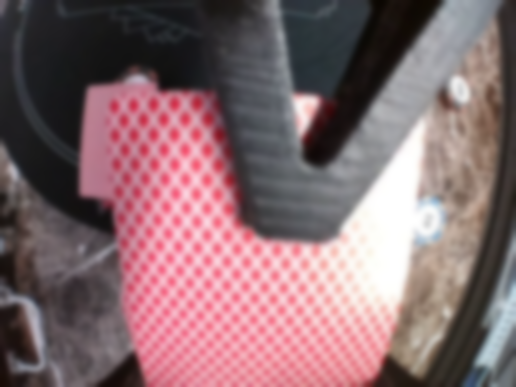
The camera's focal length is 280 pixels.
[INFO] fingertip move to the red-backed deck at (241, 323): 4 mm to the left, then 39 mm up, then 23 mm back
